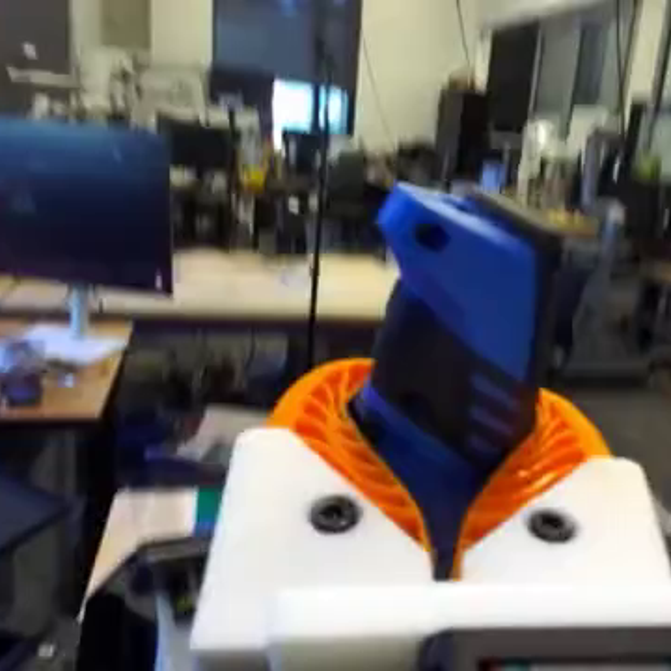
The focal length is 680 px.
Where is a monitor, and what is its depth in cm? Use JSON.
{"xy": [53, 189], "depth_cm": 170.6}
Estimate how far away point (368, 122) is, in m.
4.921
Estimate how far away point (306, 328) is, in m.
2.481
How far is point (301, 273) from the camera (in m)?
2.998
